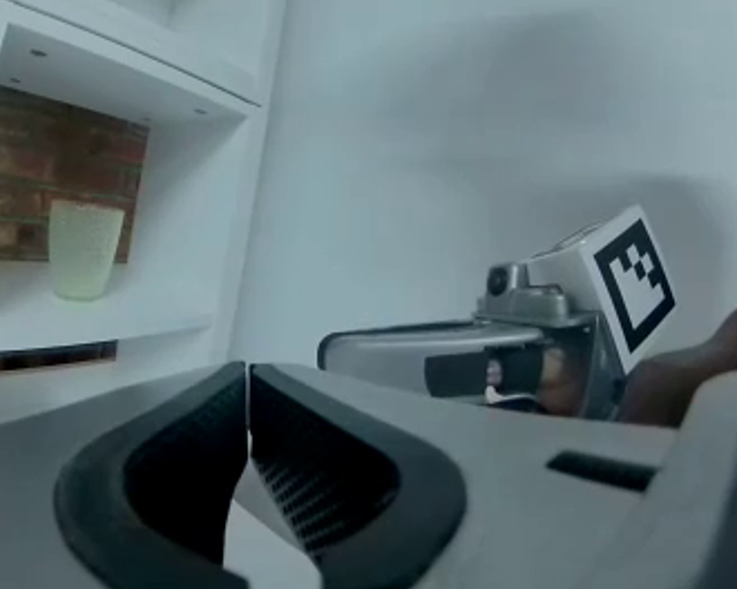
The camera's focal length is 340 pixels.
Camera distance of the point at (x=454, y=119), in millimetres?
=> ~470 millimetres.
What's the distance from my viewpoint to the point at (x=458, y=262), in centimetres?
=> ~50.1 centimetres.
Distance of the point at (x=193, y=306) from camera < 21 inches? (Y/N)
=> Y.
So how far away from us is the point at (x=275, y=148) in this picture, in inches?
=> ~21.9 inches.
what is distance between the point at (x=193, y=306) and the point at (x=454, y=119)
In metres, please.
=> ~0.443 metres.
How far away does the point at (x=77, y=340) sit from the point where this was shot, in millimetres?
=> ~215 millimetres.
